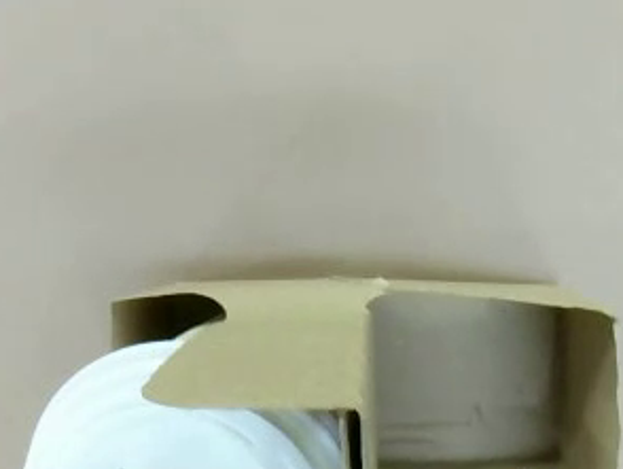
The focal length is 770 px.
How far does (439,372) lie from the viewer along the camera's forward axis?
1.129ft

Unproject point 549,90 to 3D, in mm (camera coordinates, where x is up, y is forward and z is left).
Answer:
(69, 343, -110)

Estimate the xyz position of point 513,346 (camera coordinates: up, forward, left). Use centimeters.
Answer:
(-5.0, 34.1, -9.3)

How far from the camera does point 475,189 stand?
0.345 metres

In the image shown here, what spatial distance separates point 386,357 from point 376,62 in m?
0.135

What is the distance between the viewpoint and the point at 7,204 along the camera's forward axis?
1.182 ft

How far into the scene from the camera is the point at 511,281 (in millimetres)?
343

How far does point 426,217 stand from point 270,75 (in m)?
0.097

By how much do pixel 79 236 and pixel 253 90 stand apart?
0.107 meters

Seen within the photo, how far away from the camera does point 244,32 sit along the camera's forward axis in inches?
13.90

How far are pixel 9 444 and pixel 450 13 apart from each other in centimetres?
30.0

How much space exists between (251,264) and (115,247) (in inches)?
2.58

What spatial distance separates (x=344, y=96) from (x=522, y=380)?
0.154 meters

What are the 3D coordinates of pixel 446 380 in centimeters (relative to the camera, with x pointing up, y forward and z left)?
(-6.6, 34.4, -6.2)

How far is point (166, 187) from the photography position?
1.163 ft

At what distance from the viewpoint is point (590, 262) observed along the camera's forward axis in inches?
13.43

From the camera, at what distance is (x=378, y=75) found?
0.349m

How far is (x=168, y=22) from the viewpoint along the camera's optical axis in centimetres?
35.5
